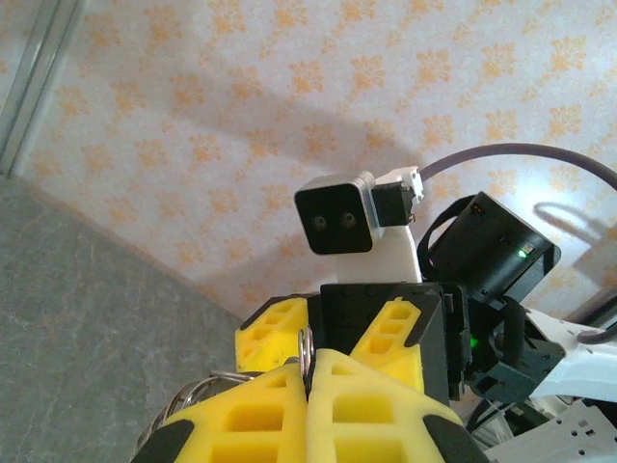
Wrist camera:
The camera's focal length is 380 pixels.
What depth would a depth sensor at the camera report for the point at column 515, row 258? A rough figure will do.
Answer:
I'd estimate 0.24 meters.
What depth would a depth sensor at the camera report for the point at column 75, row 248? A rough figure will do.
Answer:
I'd estimate 0.58 meters.
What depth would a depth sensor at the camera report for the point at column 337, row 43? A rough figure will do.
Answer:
I'd estimate 0.55 meters.
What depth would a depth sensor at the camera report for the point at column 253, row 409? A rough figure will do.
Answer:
I'd estimate 0.07 meters.
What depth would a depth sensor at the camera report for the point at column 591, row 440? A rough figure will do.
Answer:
I'd estimate 0.40 meters.
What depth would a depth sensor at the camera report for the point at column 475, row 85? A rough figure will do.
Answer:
I'd estimate 0.57 meters.
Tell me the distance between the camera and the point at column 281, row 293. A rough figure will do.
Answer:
0.73 meters, roughly.
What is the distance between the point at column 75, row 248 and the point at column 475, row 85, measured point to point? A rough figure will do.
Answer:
That's roughly 0.66 meters.
